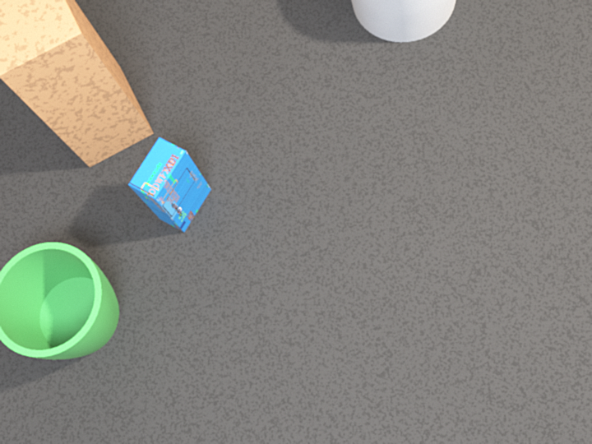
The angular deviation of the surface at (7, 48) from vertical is 90 deg.
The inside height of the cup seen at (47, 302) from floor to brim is 4.7cm.
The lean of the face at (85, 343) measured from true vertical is 5 deg.
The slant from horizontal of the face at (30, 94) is 90 deg.
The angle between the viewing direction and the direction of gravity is 19 deg.
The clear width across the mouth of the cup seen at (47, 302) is 6.1cm.
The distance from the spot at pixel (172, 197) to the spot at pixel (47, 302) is 11.5cm.
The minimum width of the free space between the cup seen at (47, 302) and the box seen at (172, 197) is 4.8cm.
